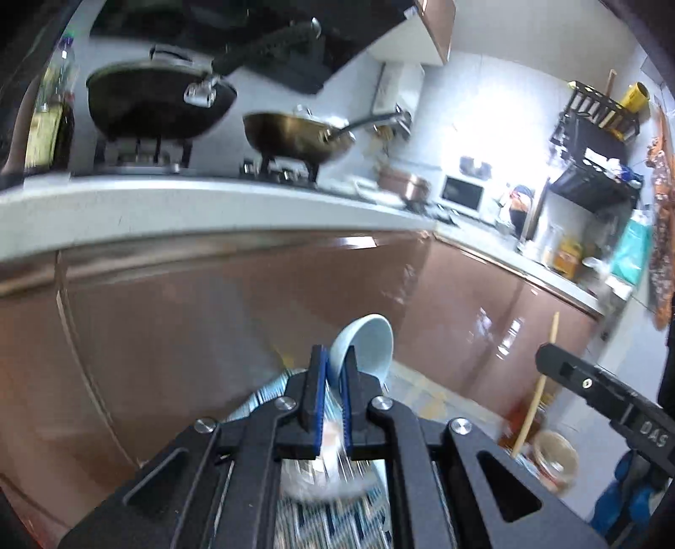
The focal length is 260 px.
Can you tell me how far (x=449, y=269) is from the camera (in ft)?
3.400

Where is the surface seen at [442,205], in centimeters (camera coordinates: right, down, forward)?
(67.8, -49.5, 146.8)

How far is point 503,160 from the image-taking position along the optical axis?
120.8cm

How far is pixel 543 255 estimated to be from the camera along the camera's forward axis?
3.750 ft

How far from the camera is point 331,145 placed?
57.8cm

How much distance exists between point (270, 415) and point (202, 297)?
227 millimetres

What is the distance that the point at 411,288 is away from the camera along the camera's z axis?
3.555 ft

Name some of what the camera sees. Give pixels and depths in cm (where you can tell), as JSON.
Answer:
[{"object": "pale blue ceramic spoon", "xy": [364, 346], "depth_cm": 13.2}, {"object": "chopstick", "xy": [538, 388]}]

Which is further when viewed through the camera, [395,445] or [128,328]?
[128,328]

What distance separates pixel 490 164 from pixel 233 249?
63.01 inches

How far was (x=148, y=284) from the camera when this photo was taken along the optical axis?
7.90 inches

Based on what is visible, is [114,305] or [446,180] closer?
[114,305]

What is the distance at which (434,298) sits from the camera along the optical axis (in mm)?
1098

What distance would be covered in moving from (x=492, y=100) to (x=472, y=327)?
1.447m

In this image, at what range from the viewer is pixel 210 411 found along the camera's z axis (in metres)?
0.343

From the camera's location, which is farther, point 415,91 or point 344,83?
point 415,91

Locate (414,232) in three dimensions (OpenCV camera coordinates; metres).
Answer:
(0.259, -0.166, 0.793)

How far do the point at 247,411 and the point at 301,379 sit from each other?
1.151ft
